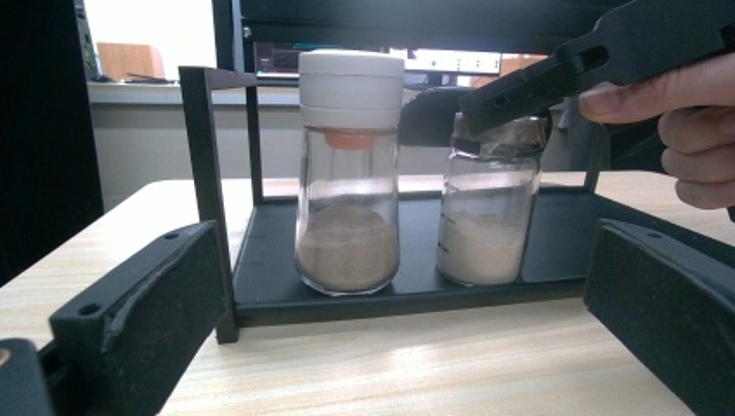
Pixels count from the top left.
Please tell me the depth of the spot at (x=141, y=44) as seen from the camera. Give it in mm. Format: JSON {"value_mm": 3506}
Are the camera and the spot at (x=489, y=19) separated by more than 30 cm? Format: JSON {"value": true}
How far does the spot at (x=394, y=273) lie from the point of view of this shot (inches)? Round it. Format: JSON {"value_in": 11}
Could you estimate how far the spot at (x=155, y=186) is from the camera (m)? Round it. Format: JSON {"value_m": 0.61}
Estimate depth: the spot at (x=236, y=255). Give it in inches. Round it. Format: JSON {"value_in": 14}
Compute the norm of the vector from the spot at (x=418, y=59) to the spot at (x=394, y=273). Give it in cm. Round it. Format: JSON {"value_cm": 200}
